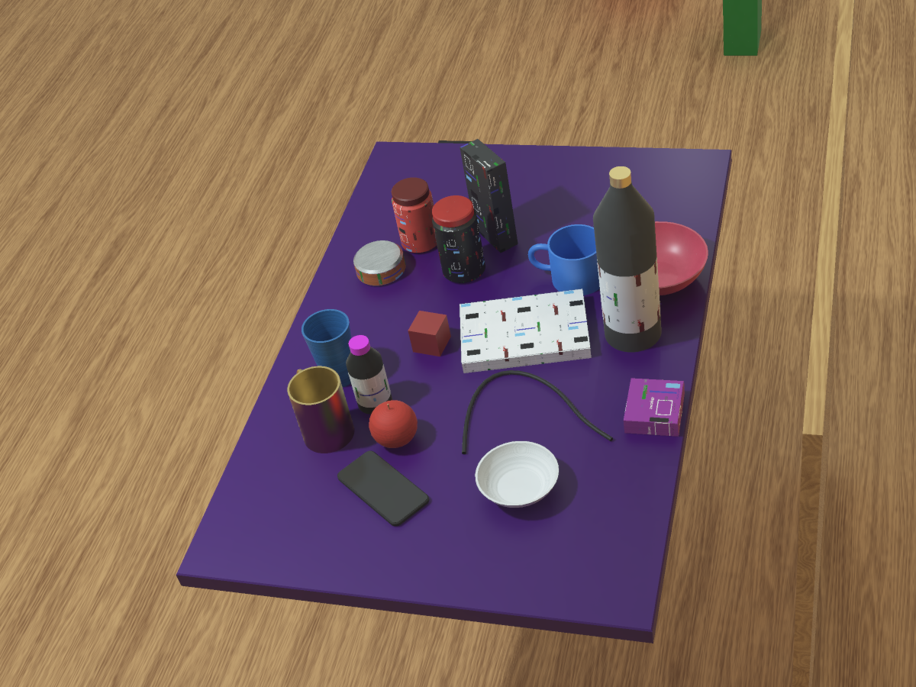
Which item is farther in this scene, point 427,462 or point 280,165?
point 280,165

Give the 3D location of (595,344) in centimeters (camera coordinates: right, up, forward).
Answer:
(21.3, -0.2, 210.5)

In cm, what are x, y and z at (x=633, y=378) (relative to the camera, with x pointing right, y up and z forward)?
(25.9, -5.2, 200.2)

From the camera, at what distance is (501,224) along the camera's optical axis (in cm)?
225.9

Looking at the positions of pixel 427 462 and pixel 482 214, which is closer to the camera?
pixel 427 462

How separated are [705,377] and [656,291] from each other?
48.43 inches

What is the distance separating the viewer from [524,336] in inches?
83.09

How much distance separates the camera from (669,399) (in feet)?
6.436

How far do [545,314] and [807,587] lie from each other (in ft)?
2.341

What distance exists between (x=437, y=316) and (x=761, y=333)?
1387mm

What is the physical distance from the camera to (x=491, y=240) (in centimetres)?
230.5

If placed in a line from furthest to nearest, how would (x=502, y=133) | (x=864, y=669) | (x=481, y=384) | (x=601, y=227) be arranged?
1. (x=502, y=133)
2. (x=864, y=669)
3. (x=481, y=384)
4. (x=601, y=227)

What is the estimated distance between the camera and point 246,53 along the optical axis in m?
4.600

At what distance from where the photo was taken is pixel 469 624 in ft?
9.225

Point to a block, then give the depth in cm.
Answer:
(429,333), 211.0 cm

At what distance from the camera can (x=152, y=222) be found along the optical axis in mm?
3986

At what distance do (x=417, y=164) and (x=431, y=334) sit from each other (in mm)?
518

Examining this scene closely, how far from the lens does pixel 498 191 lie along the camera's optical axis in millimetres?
2214

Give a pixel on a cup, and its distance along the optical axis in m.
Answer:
[329, 340], 2.037 m
